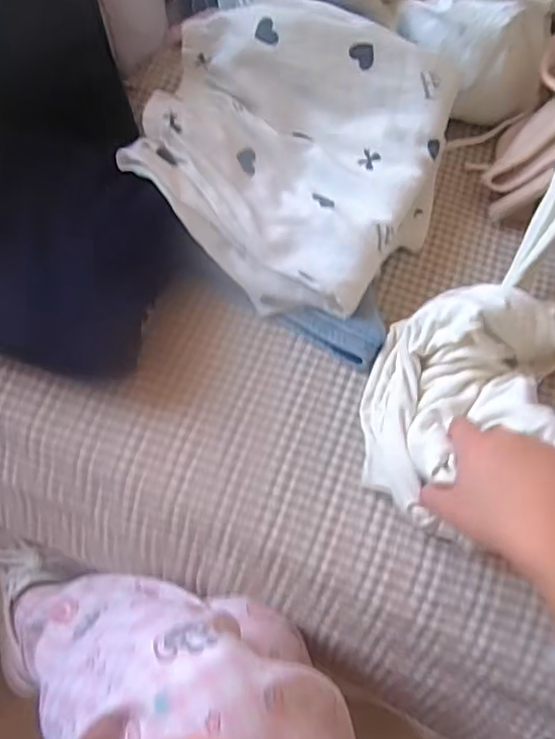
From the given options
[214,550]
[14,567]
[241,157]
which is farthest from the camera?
[14,567]

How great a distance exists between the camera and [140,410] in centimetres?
47.4

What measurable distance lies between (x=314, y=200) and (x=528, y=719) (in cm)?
44.9

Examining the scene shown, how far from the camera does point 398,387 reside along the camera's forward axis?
1.486 feet

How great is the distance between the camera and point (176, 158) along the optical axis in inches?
19.91

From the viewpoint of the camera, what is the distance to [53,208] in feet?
1.55

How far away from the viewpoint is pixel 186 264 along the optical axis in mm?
522

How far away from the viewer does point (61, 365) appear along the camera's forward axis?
478 millimetres

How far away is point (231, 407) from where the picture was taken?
477 mm

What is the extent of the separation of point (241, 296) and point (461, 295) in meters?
0.19

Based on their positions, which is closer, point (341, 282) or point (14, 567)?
point (341, 282)

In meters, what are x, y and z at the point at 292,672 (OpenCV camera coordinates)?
(0.008, 0.172, 0.309)

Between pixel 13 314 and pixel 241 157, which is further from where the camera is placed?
pixel 241 157

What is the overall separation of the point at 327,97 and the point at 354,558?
40.5 centimetres

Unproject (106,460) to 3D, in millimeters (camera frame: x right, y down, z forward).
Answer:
(-139, 75, 463)

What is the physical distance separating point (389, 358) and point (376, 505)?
12.3 centimetres

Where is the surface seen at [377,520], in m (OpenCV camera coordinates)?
(0.077, 0.118, 0.431)

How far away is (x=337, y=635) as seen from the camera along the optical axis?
444 mm

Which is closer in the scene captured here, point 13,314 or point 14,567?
point 13,314

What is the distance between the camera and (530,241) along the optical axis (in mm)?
500

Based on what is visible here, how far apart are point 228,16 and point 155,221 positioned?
0.19 meters

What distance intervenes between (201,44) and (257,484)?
15.99 inches

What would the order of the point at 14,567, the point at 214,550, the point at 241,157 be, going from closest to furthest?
1. the point at 214,550
2. the point at 241,157
3. the point at 14,567
